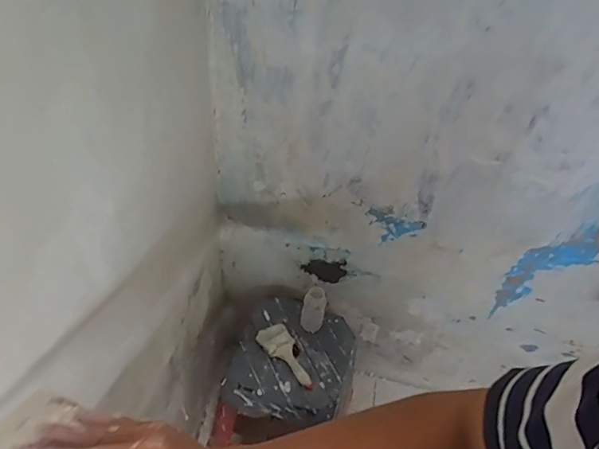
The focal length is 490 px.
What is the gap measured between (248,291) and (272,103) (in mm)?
588

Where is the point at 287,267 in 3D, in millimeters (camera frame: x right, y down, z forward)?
(-31, 109, 1238)

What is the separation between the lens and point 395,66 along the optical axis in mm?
795

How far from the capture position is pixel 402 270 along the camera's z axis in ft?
3.877

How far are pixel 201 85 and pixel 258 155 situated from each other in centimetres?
18.7

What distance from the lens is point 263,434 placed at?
1416 millimetres

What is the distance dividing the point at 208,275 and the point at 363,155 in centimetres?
46.3

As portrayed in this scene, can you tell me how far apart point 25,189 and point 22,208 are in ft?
0.056

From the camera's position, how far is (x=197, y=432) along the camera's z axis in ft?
4.695

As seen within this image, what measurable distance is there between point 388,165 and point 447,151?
0.110m

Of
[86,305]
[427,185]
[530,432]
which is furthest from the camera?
[427,185]

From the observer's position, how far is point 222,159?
1.009 m

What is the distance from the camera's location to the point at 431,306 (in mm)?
1277

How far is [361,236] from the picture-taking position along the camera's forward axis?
3.662 ft

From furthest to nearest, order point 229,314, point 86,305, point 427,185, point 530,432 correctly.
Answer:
point 229,314, point 427,185, point 86,305, point 530,432

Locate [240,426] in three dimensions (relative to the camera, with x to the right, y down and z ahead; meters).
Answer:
(-0.169, 0.582, 1.420)

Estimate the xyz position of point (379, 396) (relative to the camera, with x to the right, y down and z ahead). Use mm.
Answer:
(255, 548, 1574)

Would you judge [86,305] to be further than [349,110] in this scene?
No

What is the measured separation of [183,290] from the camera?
3.197 feet

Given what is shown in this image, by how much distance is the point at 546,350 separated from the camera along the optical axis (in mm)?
1333

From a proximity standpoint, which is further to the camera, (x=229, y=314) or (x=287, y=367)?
(x=229, y=314)

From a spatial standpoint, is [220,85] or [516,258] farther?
[516,258]

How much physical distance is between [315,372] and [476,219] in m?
0.491
